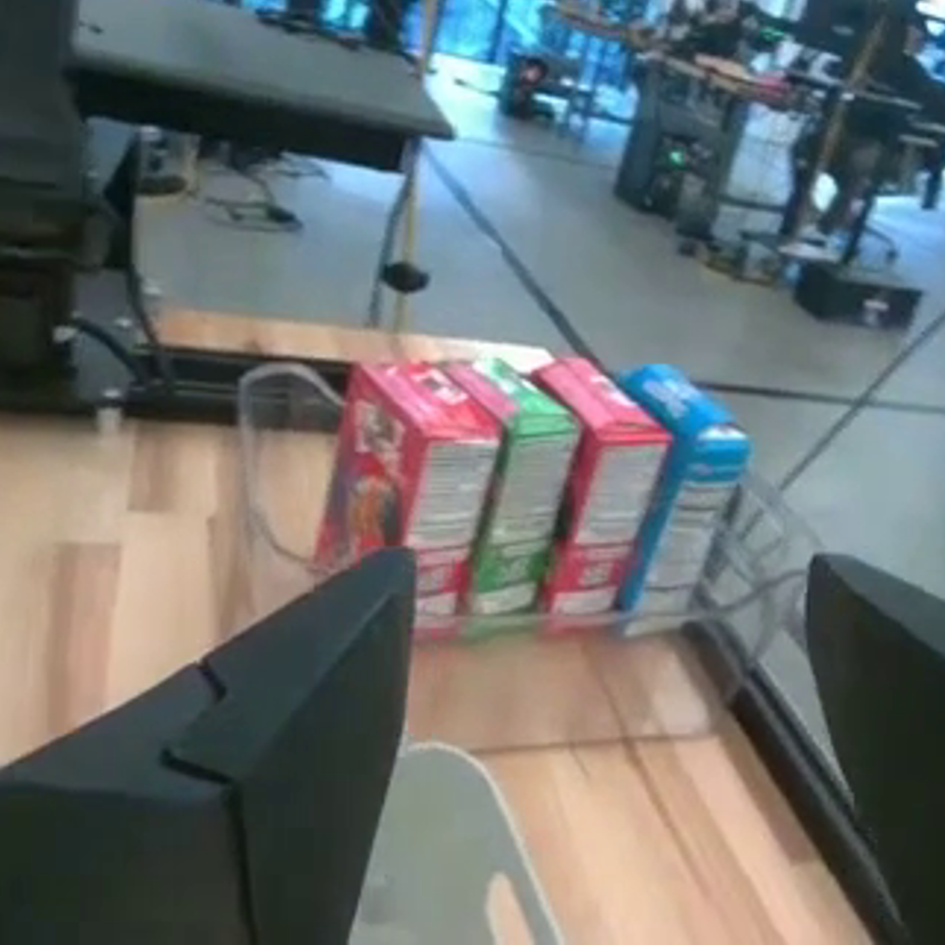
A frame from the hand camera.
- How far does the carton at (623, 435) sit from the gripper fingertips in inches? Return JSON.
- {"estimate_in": 13.4}
